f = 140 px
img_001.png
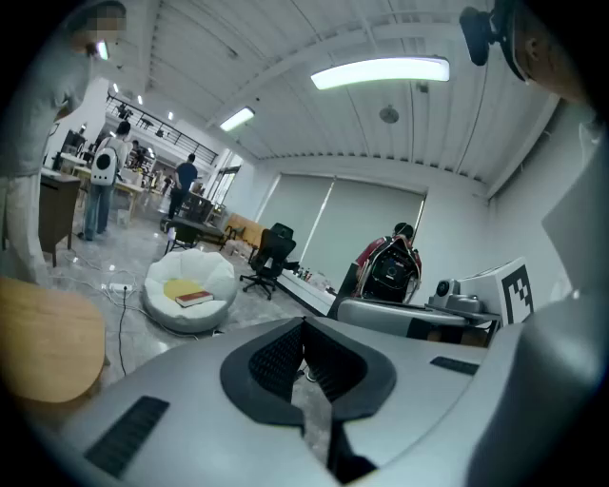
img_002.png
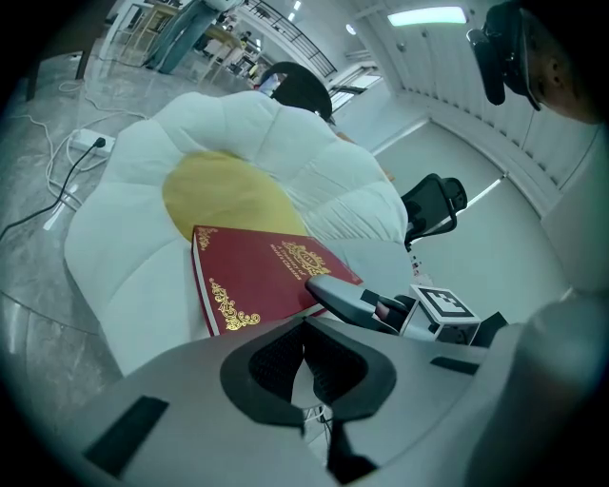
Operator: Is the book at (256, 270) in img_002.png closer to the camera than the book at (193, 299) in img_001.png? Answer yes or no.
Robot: yes
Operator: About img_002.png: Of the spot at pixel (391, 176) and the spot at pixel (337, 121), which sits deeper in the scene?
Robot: the spot at pixel (337, 121)
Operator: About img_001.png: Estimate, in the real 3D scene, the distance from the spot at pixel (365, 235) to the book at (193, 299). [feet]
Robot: 8.1 ft
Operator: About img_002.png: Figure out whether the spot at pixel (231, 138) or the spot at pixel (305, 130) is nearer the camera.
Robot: the spot at pixel (231, 138)
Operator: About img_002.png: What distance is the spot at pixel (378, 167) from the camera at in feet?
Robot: 1.5 ft
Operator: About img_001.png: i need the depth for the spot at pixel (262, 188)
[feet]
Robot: 12.6 ft
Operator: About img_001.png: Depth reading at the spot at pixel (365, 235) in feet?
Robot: 7.7 ft
